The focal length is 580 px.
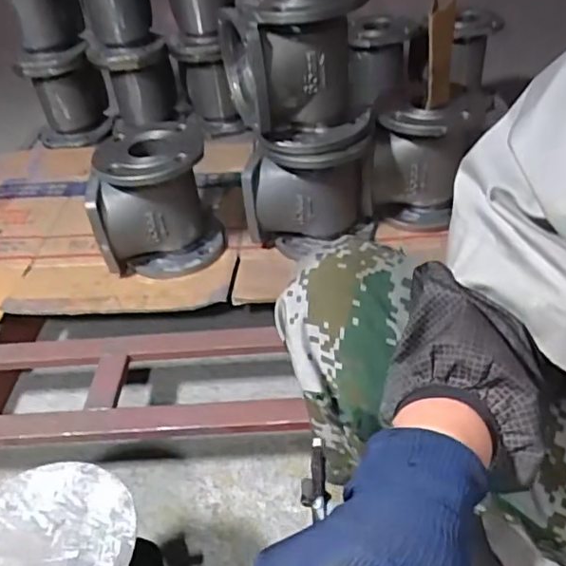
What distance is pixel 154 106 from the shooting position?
4.599 feet

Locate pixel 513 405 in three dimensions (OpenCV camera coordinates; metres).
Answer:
(0.118, 0.062, 0.298)

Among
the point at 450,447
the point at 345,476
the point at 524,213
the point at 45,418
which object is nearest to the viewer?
the point at 450,447

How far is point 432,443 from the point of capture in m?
0.278

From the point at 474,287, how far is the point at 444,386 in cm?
6.8

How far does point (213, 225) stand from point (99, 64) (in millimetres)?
470

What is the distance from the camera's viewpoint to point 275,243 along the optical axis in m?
1.008

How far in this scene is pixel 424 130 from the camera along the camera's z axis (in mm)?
862

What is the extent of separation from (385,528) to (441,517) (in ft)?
0.086

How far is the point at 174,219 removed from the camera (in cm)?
93.9

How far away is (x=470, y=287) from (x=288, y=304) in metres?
0.162

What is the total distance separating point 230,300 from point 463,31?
71.0 centimetres

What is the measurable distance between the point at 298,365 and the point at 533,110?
0.247 metres

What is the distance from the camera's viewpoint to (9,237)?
1.084 metres

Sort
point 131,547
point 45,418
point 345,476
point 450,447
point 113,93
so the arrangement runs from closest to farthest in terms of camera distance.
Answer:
1. point 450,447
2. point 131,547
3. point 345,476
4. point 45,418
5. point 113,93

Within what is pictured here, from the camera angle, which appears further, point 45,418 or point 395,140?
point 395,140

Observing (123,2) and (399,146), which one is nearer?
(399,146)

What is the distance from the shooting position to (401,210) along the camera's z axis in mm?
1018

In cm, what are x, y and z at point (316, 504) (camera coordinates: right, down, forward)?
(1.9, 12.3, 32.4)

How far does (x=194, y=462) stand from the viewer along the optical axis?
2.781 ft

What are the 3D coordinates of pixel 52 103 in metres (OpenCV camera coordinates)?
(-0.521, -0.407, 1.299)

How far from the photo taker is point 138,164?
860 millimetres
